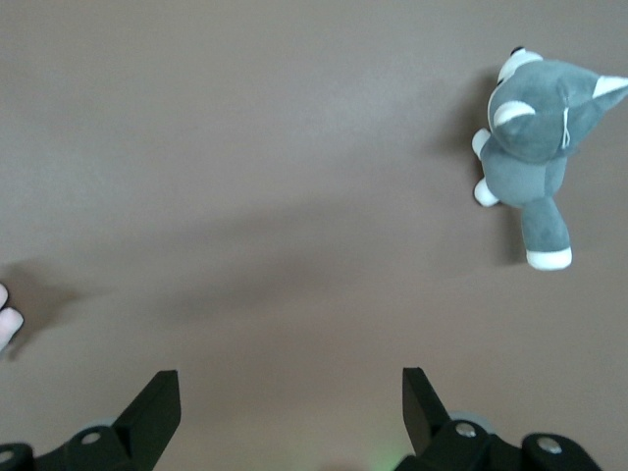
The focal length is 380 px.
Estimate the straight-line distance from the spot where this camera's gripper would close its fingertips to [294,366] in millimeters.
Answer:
510

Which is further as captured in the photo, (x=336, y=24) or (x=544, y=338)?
(x=544, y=338)

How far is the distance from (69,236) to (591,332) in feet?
2.840

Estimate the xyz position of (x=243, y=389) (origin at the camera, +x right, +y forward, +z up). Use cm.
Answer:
(-12.6, 65.8, -26.5)

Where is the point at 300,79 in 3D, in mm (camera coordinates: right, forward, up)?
(-23, 548, 227)

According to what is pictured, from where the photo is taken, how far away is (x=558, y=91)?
401 mm

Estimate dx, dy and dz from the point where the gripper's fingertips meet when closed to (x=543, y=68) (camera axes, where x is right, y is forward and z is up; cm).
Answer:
(26.1, 25.1, 24.6)

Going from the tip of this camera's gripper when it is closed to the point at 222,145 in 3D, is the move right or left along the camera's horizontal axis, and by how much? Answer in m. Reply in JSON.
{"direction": "left", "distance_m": 0.131}

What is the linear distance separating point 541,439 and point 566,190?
58.6 centimetres

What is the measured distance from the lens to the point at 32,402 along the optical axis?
0.673 metres

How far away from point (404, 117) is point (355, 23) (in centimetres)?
14.8

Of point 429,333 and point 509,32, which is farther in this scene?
point 429,333

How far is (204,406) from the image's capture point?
668 mm

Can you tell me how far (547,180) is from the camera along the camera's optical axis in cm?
48.4

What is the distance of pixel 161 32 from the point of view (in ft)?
1.763

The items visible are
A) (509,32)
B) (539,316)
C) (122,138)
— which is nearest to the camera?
(509,32)

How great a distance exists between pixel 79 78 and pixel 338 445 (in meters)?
0.732

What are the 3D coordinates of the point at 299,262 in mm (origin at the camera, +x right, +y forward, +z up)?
(-26, 608, -41)

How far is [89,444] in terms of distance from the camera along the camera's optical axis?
0.328 ft

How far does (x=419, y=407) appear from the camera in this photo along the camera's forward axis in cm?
12.3

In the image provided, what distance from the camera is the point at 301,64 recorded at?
1.781 feet

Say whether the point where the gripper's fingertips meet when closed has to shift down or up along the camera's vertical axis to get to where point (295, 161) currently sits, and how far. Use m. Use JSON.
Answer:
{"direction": "up", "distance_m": 0.174}

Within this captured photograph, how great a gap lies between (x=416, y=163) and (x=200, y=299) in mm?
406

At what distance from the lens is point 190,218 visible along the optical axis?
0.595 m

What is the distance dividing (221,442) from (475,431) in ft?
2.288

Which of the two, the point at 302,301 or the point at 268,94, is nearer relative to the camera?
the point at 268,94

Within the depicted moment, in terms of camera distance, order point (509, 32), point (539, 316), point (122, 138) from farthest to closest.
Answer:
1. point (539, 316)
2. point (122, 138)
3. point (509, 32)
